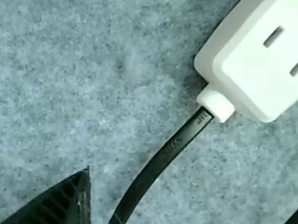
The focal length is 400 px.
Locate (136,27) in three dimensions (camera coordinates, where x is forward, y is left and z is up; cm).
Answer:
(12.6, 0.4, 2.6)

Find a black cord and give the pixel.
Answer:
(140, 189)

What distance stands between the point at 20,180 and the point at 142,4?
6.8 centimetres

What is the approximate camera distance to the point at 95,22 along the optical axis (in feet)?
0.405

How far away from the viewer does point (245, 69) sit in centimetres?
11.5

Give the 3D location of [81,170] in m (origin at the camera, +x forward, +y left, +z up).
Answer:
(0.128, 0.022, -0.019)

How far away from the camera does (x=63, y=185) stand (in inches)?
4.54

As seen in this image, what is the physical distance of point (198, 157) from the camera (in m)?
0.139

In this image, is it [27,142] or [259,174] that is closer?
[27,142]

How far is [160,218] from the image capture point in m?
0.140

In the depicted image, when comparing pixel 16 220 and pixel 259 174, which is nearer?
pixel 16 220

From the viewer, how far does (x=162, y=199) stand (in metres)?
0.138

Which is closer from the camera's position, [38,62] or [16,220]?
[16,220]

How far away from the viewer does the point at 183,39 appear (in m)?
0.131

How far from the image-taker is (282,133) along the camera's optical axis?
0.145m

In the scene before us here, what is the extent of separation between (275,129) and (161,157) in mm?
45

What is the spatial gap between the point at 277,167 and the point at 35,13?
98 mm

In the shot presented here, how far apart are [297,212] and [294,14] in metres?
0.067
